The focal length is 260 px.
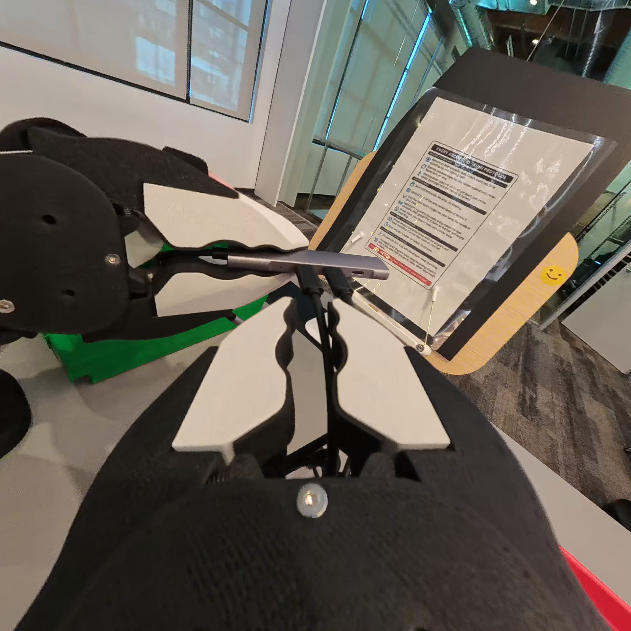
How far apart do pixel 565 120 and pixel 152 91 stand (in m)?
3.013

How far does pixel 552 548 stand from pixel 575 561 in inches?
13.99

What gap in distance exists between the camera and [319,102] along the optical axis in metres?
3.020

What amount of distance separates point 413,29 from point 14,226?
5.960m

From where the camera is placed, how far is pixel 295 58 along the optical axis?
265.9cm

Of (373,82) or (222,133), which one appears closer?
(222,133)

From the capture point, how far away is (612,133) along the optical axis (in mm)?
336

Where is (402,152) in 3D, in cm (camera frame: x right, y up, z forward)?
(13.4, 25.0, 40.7)

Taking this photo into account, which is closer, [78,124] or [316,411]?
[316,411]

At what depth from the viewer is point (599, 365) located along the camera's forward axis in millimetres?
2924

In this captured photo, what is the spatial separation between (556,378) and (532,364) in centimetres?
21.6

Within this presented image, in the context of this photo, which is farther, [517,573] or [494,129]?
[494,129]

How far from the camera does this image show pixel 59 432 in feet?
0.928

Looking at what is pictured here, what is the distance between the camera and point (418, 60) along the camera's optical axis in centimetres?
446.9

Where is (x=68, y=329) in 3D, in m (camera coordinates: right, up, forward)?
(-0.113, -0.006, 0.121)

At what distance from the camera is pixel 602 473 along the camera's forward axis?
1.594 metres

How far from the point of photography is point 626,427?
6.885 ft
